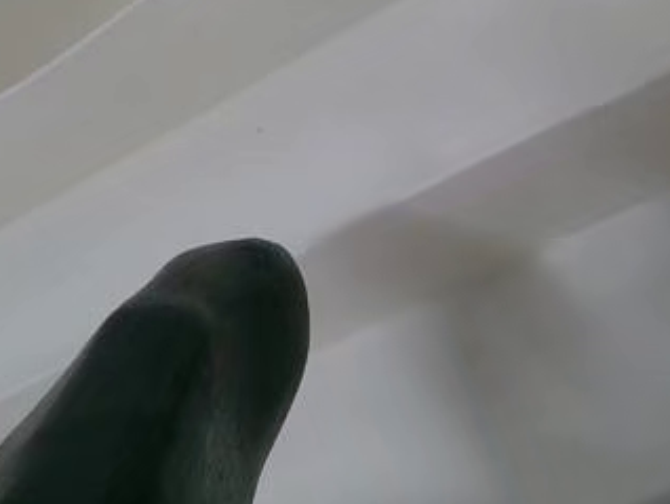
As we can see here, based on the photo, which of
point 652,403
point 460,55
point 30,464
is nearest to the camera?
point 30,464

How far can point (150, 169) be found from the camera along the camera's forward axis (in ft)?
0.569

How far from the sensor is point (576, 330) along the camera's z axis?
121 millimetres

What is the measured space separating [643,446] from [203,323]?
0.064 metres

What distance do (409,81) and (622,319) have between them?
0.191 feet

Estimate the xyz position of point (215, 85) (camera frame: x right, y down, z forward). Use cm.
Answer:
(-2.3, -3.2, 17.0)

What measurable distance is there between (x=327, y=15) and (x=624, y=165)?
68 mm

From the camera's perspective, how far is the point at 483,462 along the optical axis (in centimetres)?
12.1

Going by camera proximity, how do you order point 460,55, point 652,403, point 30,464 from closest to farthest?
1. point 30,464
2. point 652,403
3. point 460,55

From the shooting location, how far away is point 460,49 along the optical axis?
14.7 cm

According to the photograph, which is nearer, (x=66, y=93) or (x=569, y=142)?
(x=569, y=142)

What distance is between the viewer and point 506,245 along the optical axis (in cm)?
13.0

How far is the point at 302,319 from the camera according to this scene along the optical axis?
104mm

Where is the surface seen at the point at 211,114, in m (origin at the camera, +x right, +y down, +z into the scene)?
(-0.024, -0.027, 0.171)

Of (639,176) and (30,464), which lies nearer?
(30,464)

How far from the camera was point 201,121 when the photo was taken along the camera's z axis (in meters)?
0.172

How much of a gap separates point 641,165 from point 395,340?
0.047m

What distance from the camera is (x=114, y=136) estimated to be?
176 mm

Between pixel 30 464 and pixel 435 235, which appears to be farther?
pixel 435 235

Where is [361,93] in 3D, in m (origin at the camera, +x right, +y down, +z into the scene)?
(0.005, -0.029, 0.155)

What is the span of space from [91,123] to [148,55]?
0.059 feet

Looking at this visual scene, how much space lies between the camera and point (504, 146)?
12.6 centimetres

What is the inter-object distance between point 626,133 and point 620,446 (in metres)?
0.043
